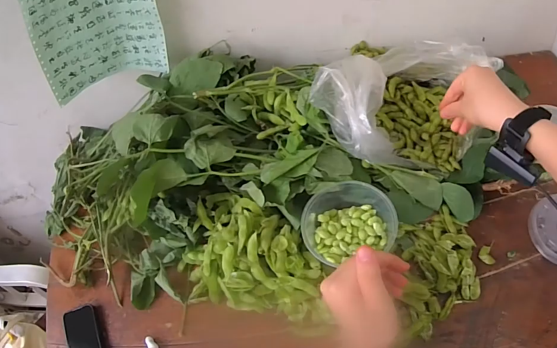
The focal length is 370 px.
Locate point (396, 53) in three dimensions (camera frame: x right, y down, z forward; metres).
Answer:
(0.176, -0.186, 0.519)

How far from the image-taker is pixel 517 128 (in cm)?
31.9

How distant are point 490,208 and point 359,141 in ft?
0.727

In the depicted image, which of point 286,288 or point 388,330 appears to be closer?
point 388,330

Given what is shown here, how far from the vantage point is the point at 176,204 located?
54.5cm

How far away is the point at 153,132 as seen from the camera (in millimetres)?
465

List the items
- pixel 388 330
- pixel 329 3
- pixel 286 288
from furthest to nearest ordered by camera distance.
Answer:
pixel 329 3 > pixel 286 288 > pixel 388 330

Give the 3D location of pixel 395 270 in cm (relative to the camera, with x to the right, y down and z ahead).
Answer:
(10.7, 9.4, 33.1)

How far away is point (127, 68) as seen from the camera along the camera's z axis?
0.604 metres

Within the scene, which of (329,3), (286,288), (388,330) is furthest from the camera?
(329,3)

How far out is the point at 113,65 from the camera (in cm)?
59.4

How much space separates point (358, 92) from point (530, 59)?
0.488m

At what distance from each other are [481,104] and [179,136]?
0.414 m

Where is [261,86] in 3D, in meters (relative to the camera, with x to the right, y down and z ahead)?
(-0.029, -0.129, 0.543)

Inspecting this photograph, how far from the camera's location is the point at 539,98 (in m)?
0.553

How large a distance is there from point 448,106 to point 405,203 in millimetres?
152

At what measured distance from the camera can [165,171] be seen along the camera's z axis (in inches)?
18.56

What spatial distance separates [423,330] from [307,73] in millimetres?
401

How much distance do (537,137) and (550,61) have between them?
0.474 meters

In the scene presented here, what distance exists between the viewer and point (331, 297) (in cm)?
32.3

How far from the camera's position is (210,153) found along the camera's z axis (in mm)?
483
